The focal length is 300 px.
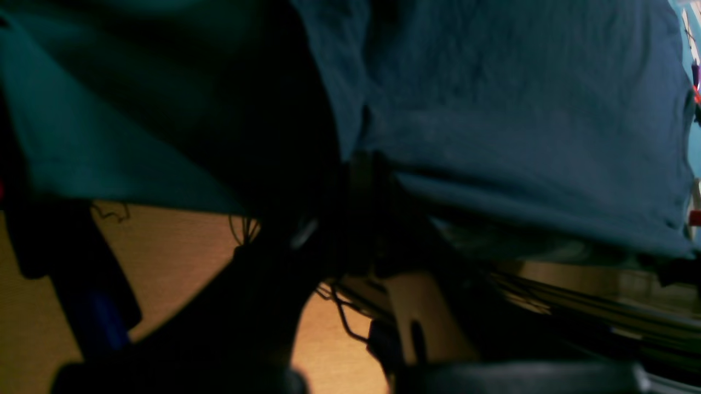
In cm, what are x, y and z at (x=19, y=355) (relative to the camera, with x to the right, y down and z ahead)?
(-75.7, 35.0, 64.8)

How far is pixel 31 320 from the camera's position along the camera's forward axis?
656 millimetres

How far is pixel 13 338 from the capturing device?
2.101ft

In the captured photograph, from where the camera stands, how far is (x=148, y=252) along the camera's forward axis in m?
0.75

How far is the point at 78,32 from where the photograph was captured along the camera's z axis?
0.335ft

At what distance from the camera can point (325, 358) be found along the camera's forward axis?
931mm

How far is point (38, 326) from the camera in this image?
664mm

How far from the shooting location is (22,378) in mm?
651

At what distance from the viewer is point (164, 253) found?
0.77m

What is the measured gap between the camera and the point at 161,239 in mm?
762
